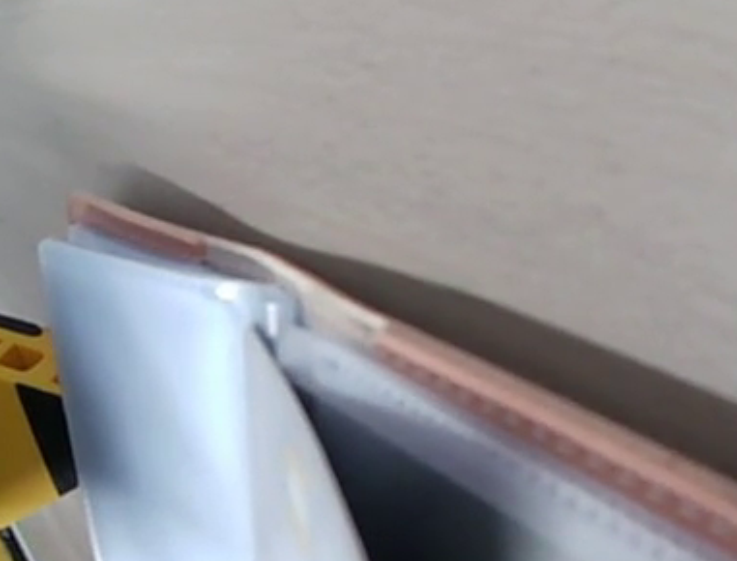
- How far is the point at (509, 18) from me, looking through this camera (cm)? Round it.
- 7 centimetres
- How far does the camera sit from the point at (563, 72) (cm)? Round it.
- 6 centimetres
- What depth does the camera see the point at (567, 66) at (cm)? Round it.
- 6 centimetres
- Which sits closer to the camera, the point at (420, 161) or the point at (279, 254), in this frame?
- the point at (420, 161)
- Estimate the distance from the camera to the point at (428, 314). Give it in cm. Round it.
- 8 centimetres
